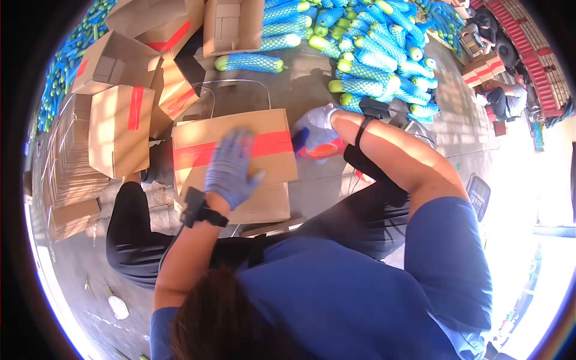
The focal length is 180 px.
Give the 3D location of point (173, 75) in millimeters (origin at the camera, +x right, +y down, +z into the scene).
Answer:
(-481, -396, 459)

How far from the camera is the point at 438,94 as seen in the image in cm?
95.5

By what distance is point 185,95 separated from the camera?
0.536 metres

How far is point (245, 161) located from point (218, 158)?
0.194 feet

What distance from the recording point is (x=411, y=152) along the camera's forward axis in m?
0.278

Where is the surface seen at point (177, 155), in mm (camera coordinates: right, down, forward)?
(-291, -65, 348)

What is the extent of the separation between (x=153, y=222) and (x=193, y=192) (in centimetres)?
57.4

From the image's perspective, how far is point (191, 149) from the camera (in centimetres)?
35.4

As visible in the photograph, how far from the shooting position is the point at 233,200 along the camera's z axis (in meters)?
0.343

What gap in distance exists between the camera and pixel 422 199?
248 millimetres

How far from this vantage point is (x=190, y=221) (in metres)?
0.268

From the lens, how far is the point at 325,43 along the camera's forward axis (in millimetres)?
706

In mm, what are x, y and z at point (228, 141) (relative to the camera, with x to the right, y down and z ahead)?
(-162, -90, 363)

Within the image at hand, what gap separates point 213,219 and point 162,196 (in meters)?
0.518

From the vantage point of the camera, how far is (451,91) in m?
0.992

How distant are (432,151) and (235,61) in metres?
0.787

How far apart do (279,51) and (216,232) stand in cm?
83.9
